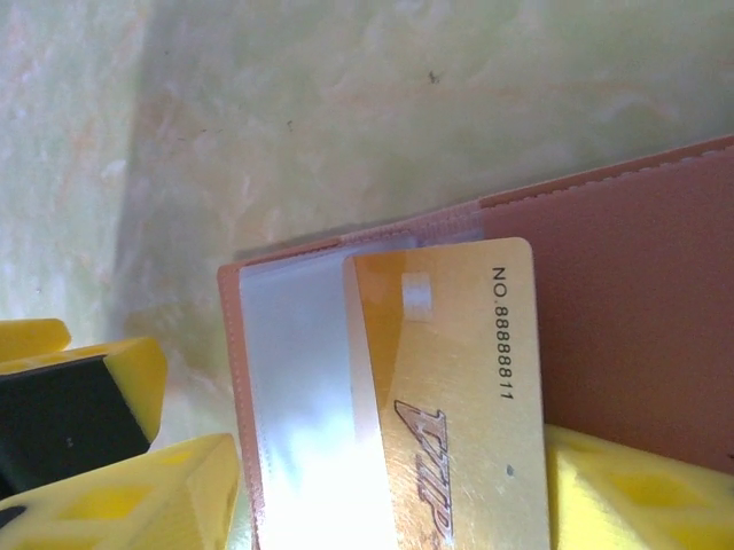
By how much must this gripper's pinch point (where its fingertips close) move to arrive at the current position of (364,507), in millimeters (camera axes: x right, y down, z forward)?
(-3, 23, 22)

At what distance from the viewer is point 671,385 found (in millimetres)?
78

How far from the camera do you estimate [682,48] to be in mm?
80

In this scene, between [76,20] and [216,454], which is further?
[76,20]

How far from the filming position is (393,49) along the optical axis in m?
0.119

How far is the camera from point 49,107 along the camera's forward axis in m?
0.281

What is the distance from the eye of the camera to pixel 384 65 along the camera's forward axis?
12.1 cm

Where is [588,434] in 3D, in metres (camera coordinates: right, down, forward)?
(0.043, 0.031, 0.087)

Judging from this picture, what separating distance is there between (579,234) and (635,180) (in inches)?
0.53

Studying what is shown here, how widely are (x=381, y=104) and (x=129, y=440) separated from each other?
13.1cm

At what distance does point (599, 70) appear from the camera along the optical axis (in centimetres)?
8.8

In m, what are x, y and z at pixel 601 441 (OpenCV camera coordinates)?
(0.042, 0.030, 0.080)

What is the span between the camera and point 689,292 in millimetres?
76

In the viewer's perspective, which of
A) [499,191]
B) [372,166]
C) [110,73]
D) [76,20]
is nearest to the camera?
[499,191]

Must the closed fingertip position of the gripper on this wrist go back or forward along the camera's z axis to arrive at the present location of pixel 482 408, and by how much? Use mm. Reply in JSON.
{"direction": "back", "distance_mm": 19}

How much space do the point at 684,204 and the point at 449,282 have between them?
4.3 centimetres

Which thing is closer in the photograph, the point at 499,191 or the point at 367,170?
the point at 499,191

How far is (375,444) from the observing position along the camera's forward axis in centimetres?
9.9

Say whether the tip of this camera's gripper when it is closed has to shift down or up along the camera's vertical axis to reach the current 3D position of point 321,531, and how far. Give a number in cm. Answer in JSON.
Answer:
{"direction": "down", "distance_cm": 4.0}

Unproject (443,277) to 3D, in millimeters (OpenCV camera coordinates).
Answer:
(13, 0, 78)

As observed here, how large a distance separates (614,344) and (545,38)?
0.065 metres

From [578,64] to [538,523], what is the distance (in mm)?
87

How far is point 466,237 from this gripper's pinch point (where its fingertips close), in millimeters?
52

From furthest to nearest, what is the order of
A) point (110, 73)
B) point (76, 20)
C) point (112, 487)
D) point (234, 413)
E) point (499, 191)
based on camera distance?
1. point (76, 20)
2. point (110, 73)
3. point (234, 413)
4. point (499, 191)
5. point (112, 487)

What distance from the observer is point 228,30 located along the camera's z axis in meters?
0.163

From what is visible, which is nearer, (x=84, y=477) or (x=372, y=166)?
(x=84, y=477)

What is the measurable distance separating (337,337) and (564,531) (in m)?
0.066
